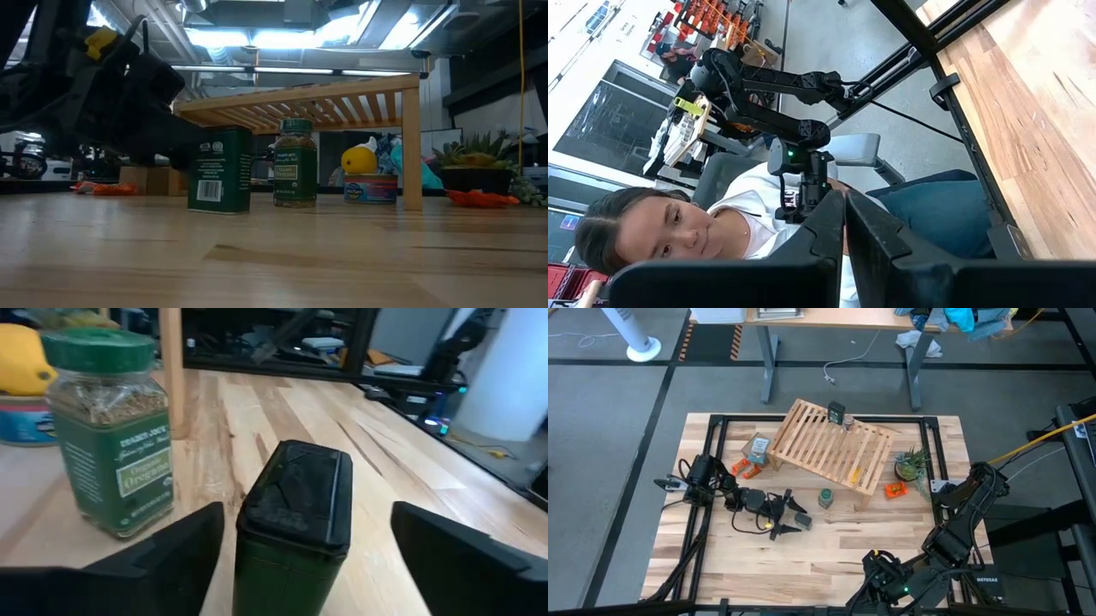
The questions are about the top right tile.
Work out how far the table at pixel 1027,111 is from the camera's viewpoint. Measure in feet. 1.4
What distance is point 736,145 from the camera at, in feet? 10.2
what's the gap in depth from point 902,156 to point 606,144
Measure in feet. 7.4
